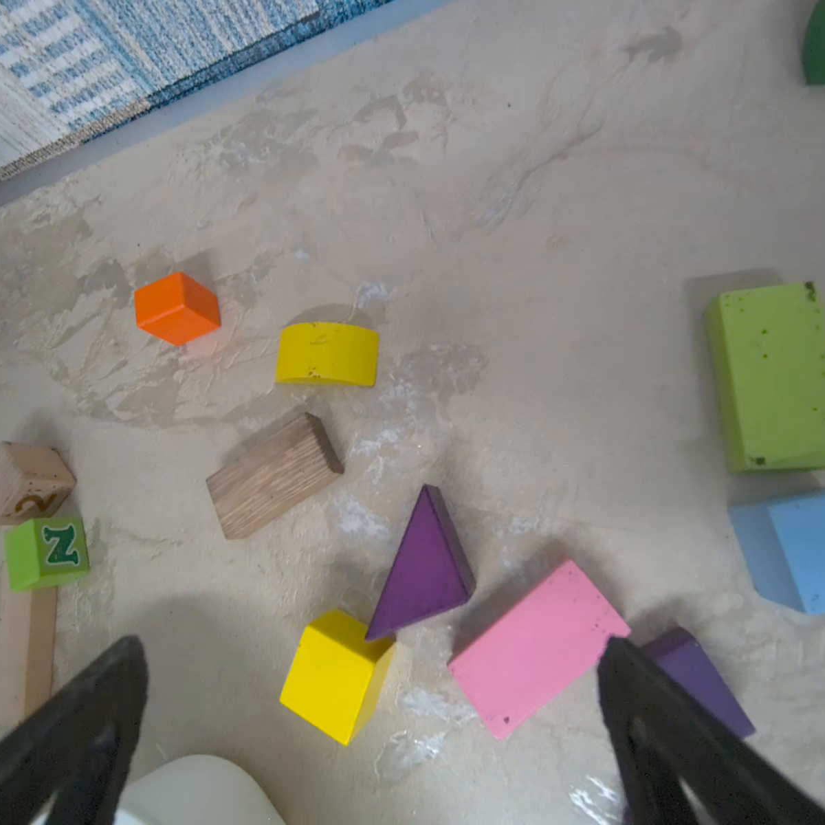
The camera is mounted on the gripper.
Splitting the image with a vertical line between the yellow cube seen at (337, 674) and the pink bar seen at (535, 647), is the yellow cube seen at (337, 674) in the left or right part?
Left.
If the yellow cube seen at (337, 674) were mistakenly moved to exactly where the pink bar seen at (535, 647) is, would it shift to the left or right?
Right.
